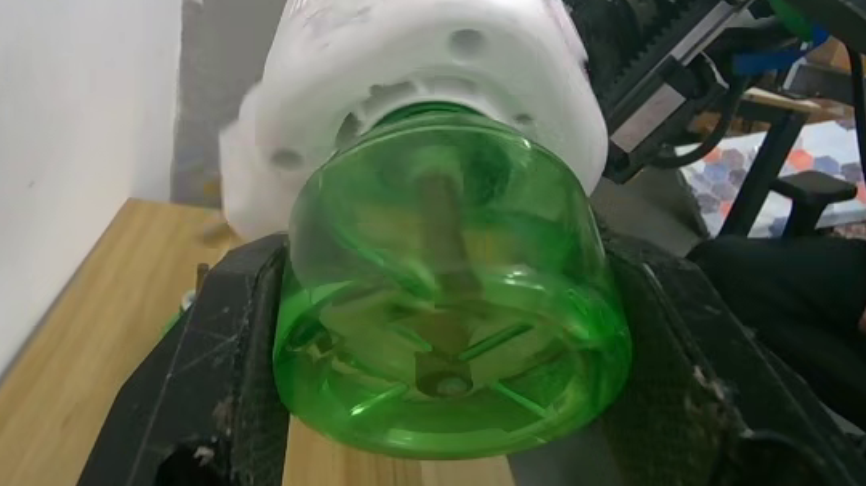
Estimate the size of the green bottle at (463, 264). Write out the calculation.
Actual span ~ 4.3 cm
Edges: (439, 457), (482, 117)
Span in the image = sqrt((482 - 439)**2 + (457 - 117)**2) = 343 px
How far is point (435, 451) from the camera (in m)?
0.079
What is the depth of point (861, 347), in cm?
93.3
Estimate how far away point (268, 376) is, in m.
0.073
